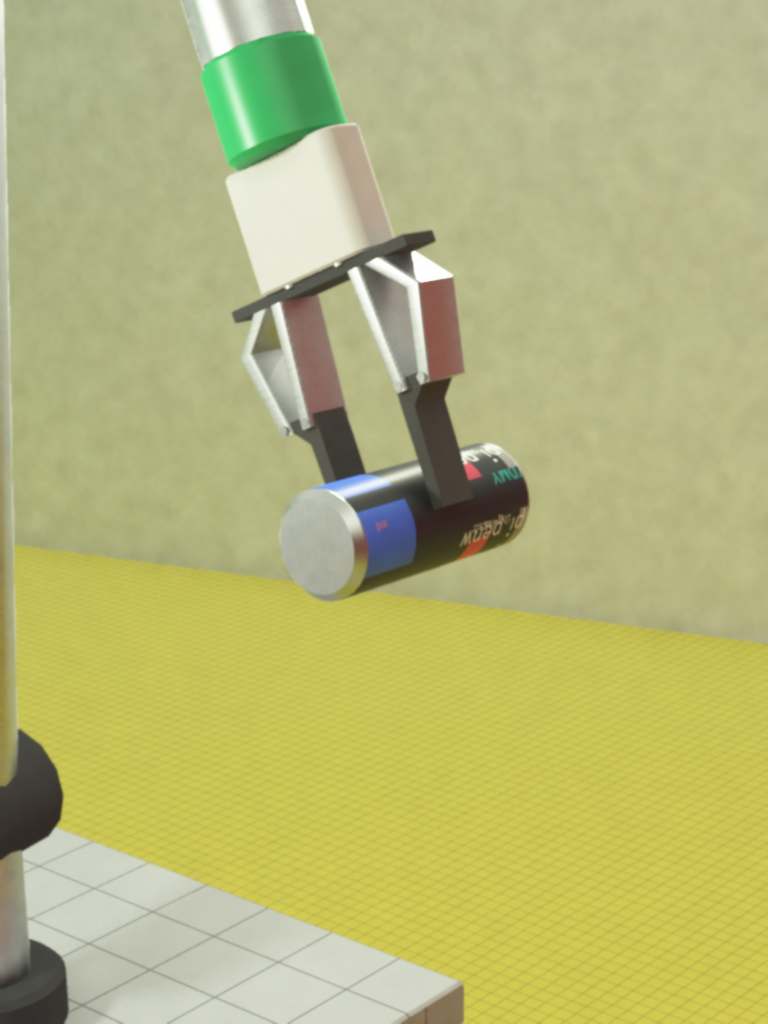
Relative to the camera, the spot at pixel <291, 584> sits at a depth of 491 centimeters.
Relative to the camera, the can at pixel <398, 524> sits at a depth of 100 centimeters.
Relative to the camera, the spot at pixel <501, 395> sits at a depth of 458 centimeters.
